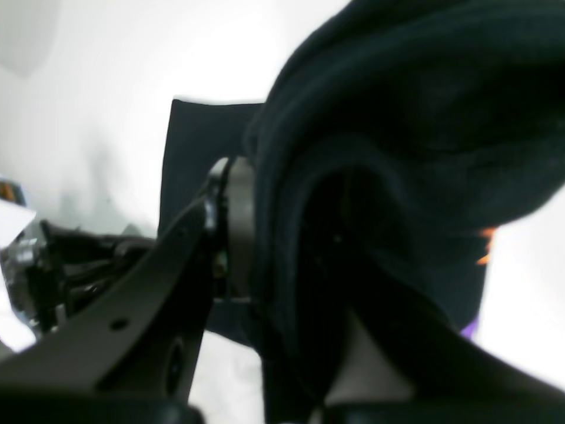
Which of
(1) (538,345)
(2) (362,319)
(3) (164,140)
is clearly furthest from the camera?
(3) (164,140)

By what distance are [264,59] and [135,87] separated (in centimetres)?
14.0

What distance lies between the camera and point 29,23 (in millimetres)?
378

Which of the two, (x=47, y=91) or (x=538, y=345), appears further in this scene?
(x=47, y=91)

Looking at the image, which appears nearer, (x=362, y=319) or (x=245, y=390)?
(x=362, y=319)

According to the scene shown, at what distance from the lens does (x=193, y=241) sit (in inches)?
3.23

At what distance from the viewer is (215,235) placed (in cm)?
9.1

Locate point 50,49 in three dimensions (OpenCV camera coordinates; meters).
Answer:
(-0.277, -0.193, 0.361)

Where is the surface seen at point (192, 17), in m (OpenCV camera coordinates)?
(-0.084, -0.179, 0.291)

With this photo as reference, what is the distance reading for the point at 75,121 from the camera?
1.115 feet

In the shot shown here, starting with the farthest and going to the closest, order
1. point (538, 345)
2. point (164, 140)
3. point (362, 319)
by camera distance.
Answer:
point (164, 140) → point (538, 345) → point (362, 319)

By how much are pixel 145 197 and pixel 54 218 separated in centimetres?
13.5

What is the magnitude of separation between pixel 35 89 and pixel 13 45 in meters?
0.084

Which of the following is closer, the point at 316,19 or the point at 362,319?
the point at 362,319

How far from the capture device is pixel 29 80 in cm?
37.2

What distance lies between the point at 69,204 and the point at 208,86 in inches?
8.11

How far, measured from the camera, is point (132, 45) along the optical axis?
0.316m

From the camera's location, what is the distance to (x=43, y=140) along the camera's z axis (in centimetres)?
35.8

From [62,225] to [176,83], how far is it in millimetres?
204

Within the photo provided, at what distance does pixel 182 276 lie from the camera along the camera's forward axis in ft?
0.233

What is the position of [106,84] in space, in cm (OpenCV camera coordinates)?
(-18.5, -13.4, 32.5)

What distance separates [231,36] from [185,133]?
0.302ft

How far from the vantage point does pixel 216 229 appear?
0.298 feet
